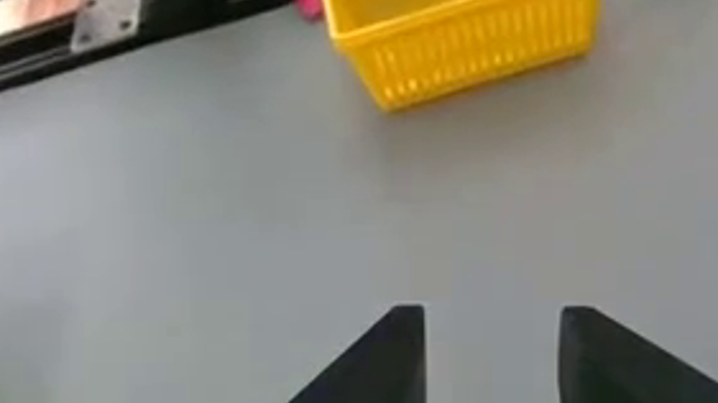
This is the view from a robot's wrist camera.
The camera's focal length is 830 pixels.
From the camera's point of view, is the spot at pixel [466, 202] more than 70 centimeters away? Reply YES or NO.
NO

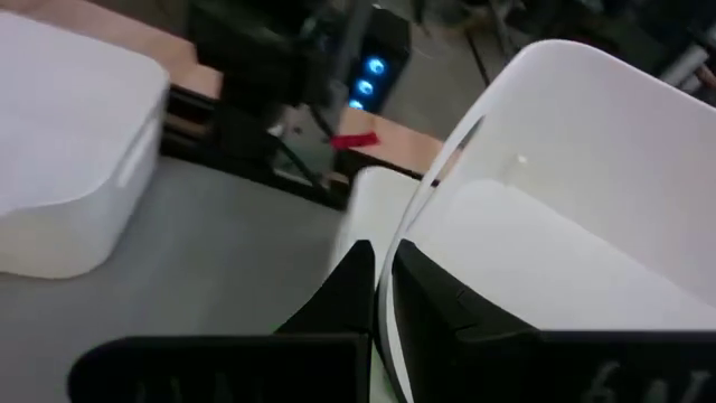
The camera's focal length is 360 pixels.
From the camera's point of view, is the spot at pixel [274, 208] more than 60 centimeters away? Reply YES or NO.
NO

